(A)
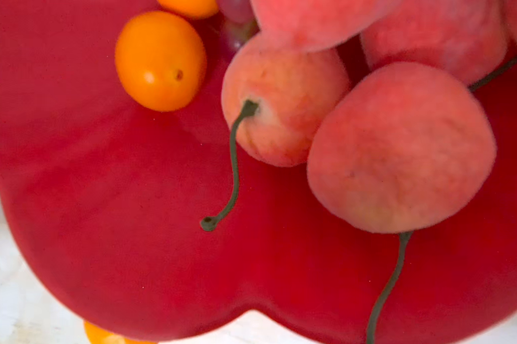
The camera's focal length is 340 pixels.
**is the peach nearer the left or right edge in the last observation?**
Right.

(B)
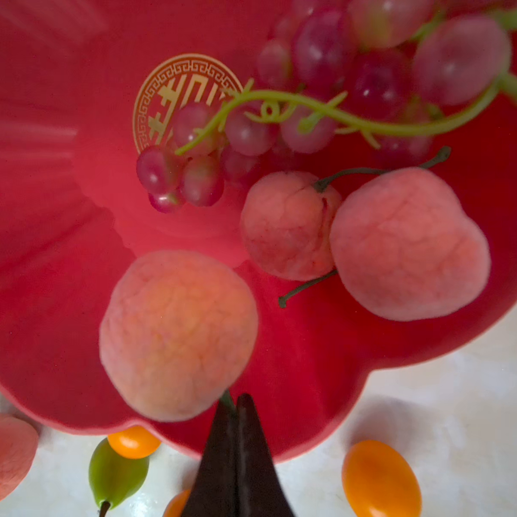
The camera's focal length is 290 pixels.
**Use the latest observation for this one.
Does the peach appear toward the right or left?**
Left.

